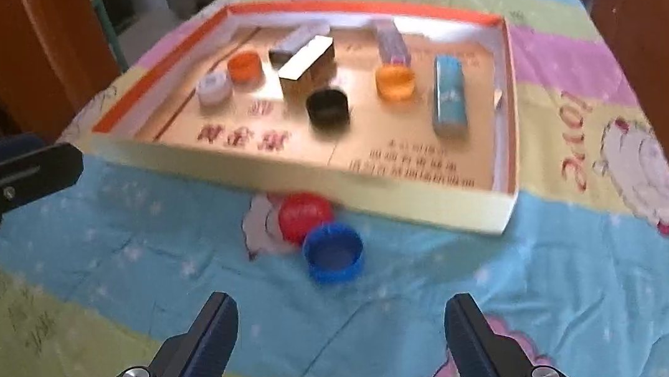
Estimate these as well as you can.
Q: What's the actual width across the blue cap @ (x=332, y=248)? Answer in cm. A rough figure will do. Format: JSON
A: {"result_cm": 3}
Q: I'd like to know the width of the red cap @ (x=304, y=211). Answer in cm. A rough figure will do. Format: JSON
A: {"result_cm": 3}
Q: depth from camera for the red cap @ (x=304, y=211)
Answer in cm. A rough figure will do. Format: JSON
A: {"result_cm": 20}
